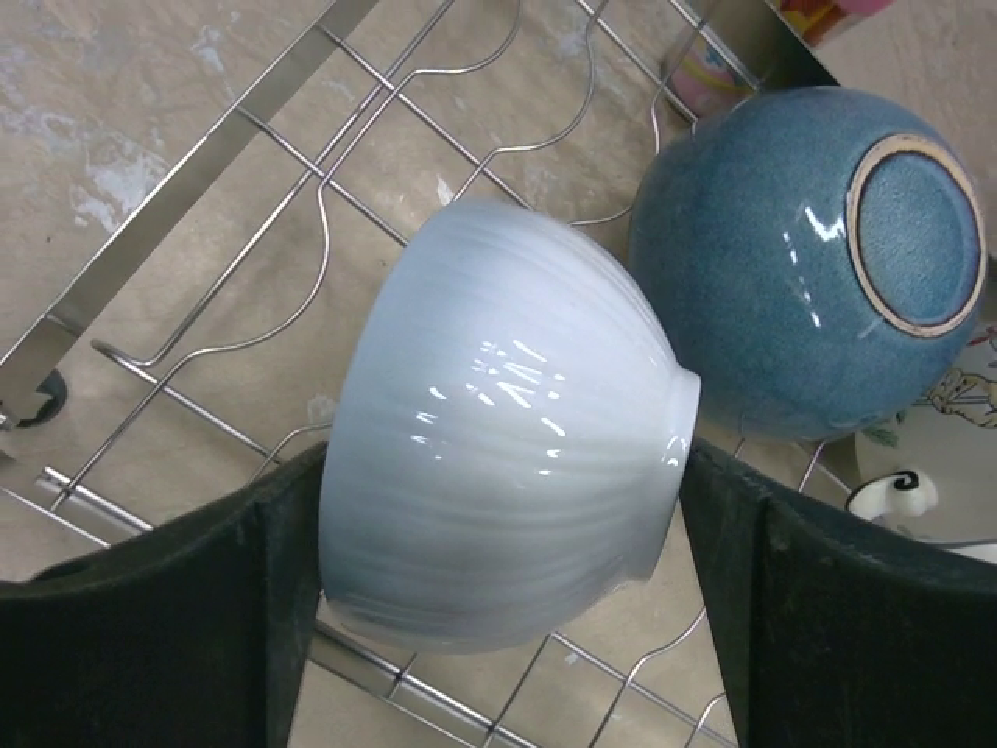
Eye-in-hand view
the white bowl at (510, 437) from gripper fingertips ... 3.9 centimeters
